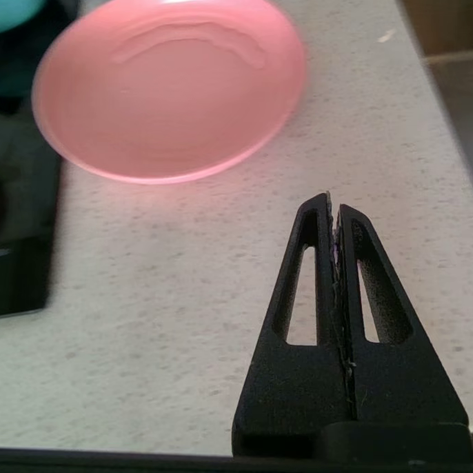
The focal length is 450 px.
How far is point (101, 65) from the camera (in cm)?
37.3
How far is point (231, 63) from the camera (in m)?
0.378
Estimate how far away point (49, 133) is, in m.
0.315
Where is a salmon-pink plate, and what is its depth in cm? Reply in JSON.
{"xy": [169, 81], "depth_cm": 37.1}
